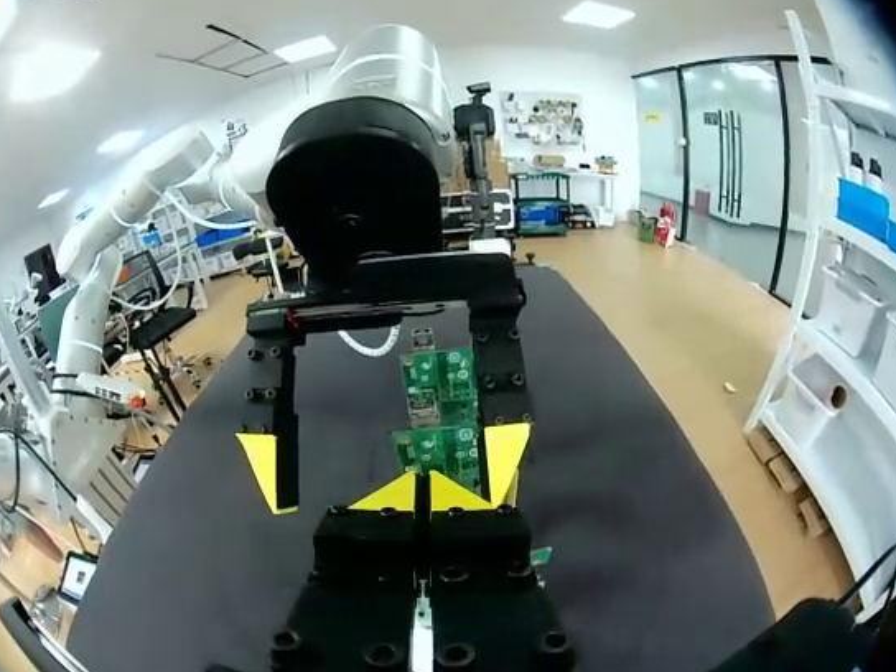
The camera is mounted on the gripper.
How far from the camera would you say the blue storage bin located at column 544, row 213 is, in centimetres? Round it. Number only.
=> 348
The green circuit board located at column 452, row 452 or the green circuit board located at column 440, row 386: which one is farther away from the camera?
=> green circuit board located at column 440, row 386
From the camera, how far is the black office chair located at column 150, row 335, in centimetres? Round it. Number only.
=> 149
